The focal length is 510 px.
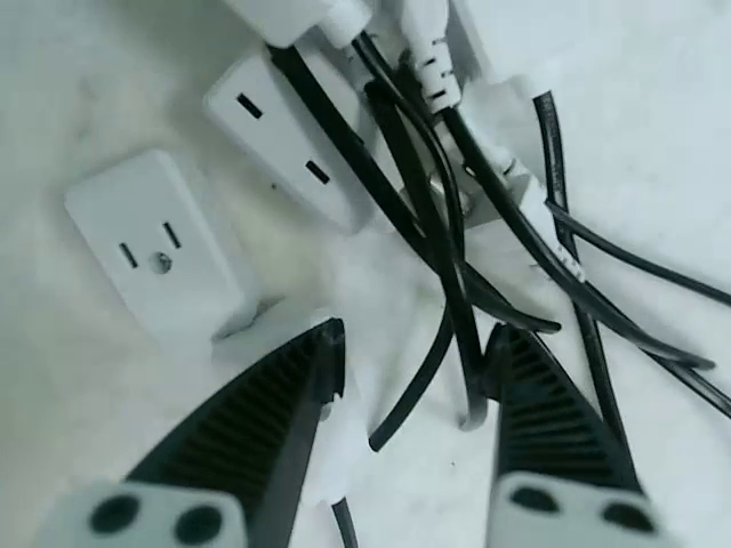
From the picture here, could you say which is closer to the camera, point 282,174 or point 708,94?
point 282,174

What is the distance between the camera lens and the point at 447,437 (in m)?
0.16

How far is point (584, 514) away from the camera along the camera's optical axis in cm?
7.3

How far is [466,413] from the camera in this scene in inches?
6.32

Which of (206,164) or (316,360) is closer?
(316,360)

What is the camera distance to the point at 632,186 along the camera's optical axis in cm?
14.9

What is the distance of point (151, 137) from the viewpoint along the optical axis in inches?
5.31

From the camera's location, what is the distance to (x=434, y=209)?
118 mm

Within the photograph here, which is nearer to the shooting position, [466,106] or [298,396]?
[298,396]

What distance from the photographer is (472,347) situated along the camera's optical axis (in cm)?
12.2

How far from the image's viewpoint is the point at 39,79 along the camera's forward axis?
12.9 cm

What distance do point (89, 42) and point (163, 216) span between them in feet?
0.16

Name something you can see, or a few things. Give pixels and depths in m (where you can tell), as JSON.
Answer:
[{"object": "black cables", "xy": [451, 244]}, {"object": "bench", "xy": [640, 103], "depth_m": 0.145}, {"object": "white outlet socket", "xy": [154, 244], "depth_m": 0.127}]

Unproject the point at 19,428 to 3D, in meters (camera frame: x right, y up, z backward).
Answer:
(-0.104, -0.045, -0.149)

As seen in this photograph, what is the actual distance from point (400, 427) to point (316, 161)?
86mm

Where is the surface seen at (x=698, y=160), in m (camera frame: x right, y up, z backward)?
(0.093, 0.033, -0.150)

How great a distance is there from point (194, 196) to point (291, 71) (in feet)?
0.13

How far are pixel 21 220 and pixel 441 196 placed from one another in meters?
0.11
